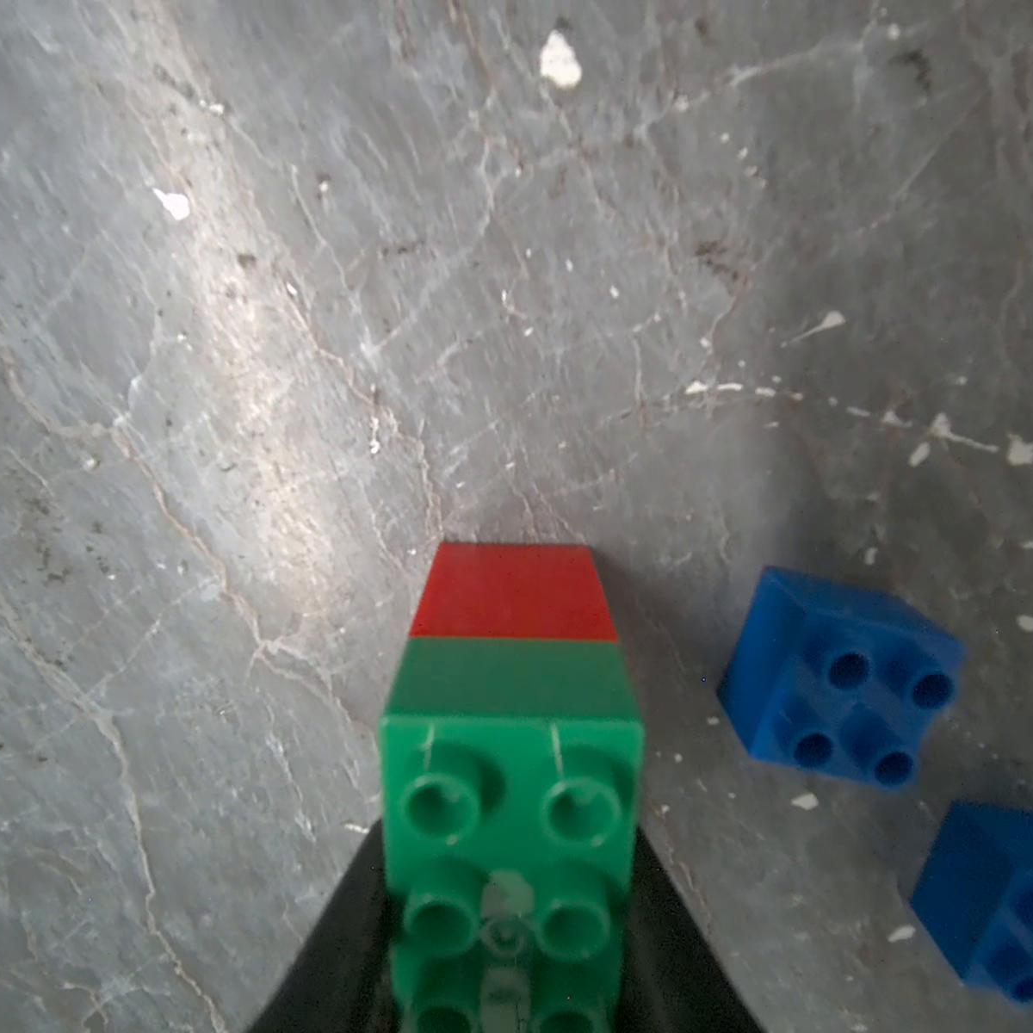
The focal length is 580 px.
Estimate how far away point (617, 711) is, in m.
0.068
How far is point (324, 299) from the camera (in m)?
0.110
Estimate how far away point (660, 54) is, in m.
0.098
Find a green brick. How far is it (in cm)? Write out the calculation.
Pixel: (512, 805)
Endpoints: (383, 835), (634, 835)
Span in the image = 634 − 383 = 251 px
Physical span ≈ 2.9 cm
Depth = focal length × physical span / span in the image = 580 × 2.9 / 251 = 6.7 cm
